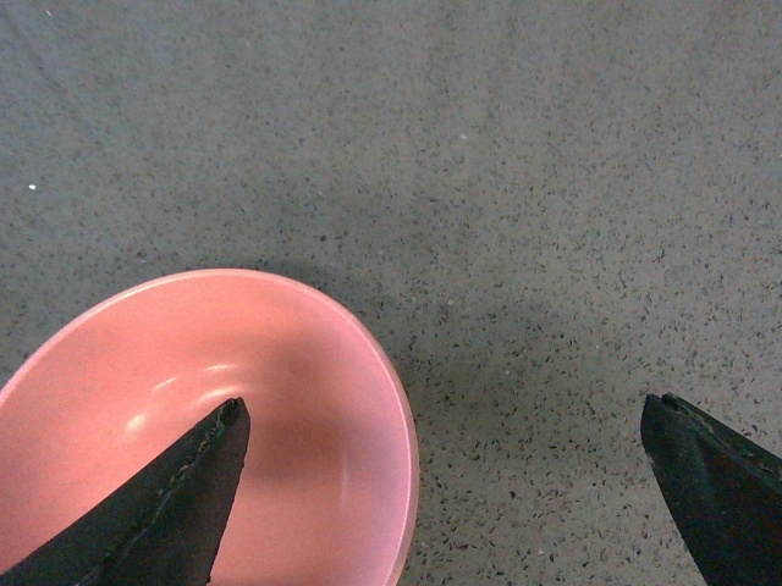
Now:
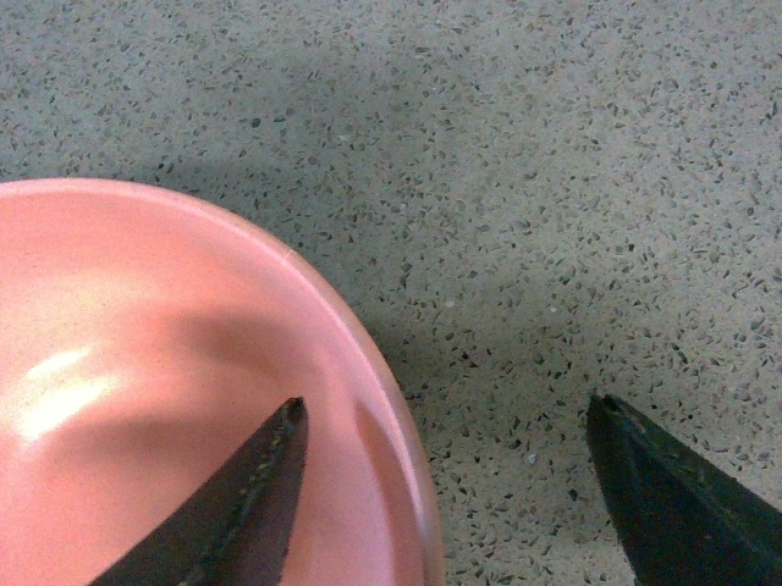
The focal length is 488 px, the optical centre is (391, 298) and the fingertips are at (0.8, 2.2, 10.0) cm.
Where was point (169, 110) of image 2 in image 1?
[268, 226]
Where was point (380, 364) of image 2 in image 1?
[396, 379]
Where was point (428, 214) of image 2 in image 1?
[429, 304]
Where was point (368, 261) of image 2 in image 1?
[388, 332]
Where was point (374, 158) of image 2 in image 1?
[397, 266]
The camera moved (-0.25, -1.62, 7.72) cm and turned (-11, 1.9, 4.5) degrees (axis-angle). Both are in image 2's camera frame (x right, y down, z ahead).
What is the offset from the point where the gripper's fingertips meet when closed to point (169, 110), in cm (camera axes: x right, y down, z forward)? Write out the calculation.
In image 1: (268, 226)
Lens distortion: small
With the camera's turn undone = (268, 226) rotated by (11, -1.9, -4.5) degrees = (235, 136)
Parallax in x = 235 - 169 = 66 px
Pixels from centre = 235 - 391 = -156 px
Depth = (focal length * move right - pixels from centre * move ahead) / parallax = (488 * (-0.25) - (-156) * 7.72) / 66 = (-122 - (-1204.32)) / 66 = 1082.32 / 66 = 16.4 cm
Right of the camera ≈ -7.6 cm
Down from the camera ≈ -6.4 cm
Offset = (right, down, depth) - fingertips = (-7.6, -6.4, 16.4) - (0.8, 2.2, 10.0) = (-8.4, -8.6, 6.4) cm
Is that point where the fingertips would close? no
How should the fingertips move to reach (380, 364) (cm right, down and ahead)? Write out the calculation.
In image 1: (396, 379)
Lens distortion: small
With the camera's turn undone = (396, 379) rotated by (11, -1.9, -4.5) degrees = (382, 285)
Parallax in y = 285 - 364 = -79 px
Pixels from centre = 285 - 298 = -13 px
Depth = (focal length * move down - pixels from centre * move ahead) / parallax = (488 * (-1.62) - (-13) * 7.72) / (-79) = (-790.56 - (-100.36)) / (-79) = -690.2 / (-79) = 8.7 cm
Right of the camera = (x - centre x) * depth / focal length = (380 - 391) * 8.7 / 488 = -0.2 cm
Down from the camera = (y - centre y) * depth / focal length = (364 - 298) * 8.7 / 488 = 1.2 cm
Offset = (right, down, depth) - fingertips = (-0.2, 1.2, 8.7) - (0.8, 2.2, 10.0) = (-1.0, -1.0, -1.3) cm
Is that point where the fingertips would close? maybe
